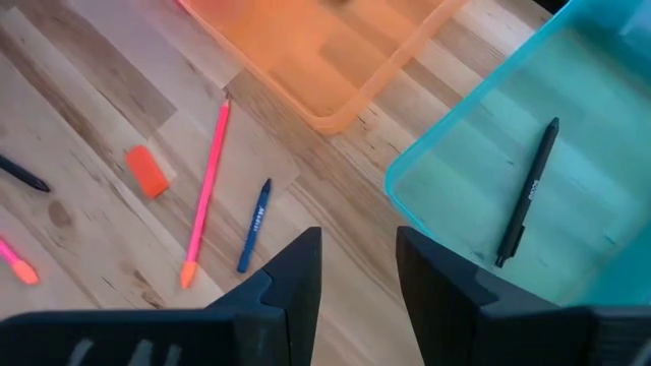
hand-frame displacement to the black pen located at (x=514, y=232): Right 147 mm / down 83 mm / forward 155 mm
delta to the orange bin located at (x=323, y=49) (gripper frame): Left 19 mm / up 66 mm / forward 263 mm
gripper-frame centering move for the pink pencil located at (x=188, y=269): Left 141 mm / down 123 mm
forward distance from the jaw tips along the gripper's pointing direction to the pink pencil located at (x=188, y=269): 156 mm
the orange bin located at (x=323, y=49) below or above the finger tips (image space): Above
